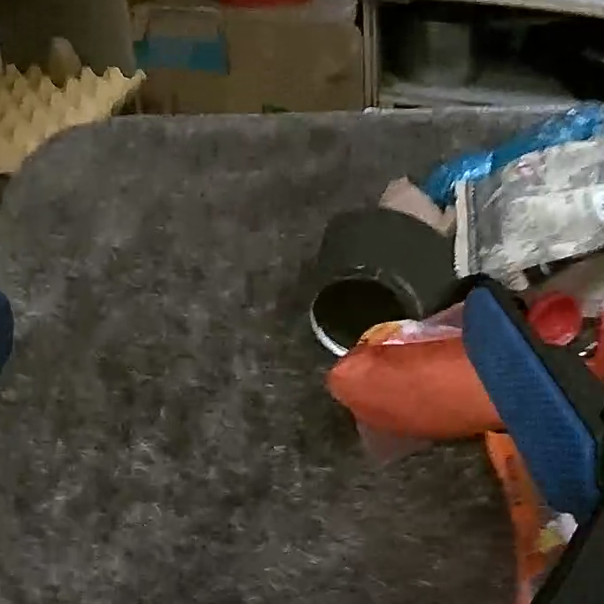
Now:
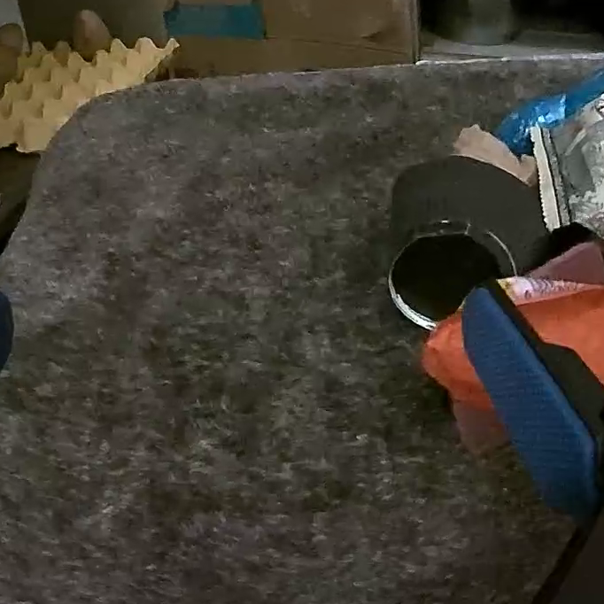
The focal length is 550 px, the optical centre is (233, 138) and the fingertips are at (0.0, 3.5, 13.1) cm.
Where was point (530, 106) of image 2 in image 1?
[459, 160]
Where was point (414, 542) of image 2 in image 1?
[317, 537]
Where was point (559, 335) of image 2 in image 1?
[454, 371]
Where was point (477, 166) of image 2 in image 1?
[398, 216]
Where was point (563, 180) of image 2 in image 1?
[477, 232]
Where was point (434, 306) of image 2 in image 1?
[349, 339]
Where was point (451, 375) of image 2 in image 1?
[353, 399]
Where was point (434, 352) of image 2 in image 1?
[338, 378]
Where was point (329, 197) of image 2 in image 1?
[268, 234]
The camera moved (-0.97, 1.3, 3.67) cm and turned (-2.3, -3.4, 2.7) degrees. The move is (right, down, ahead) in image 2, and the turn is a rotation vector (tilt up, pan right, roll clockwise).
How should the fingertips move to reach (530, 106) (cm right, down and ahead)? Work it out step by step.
Same point in image 1: (459, 160)
Lens distortion: too large to triangulate
Estimated depth ≈ 29.6 cm
Right of the camera ≈ 17.8 cm
Down from the camera ≈ -1.9 cm
Offset = (right, down, depth) − fingertips = (17.8, -1.9, 29.6) − (0.0, 3.5, 13.1) = (17.8, -5.4, 16.5) cm
Between the fingers? no
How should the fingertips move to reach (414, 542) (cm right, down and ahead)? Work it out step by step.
Same point in image 1: (317, 537)
Lens distortion: too large to triangulate
Estimated depth ≈ 13.9 cm
Right of the camera ≈ 6.0 cm
Down from the camera ≈ 13.5 cm
Offset = (right, down, depth) − fingertips = (6.0, 13.5, 13.9) − (0.0, 3.5, 13.1) = (6.0, 10.0, 0.8) cm
Between the fingers? no
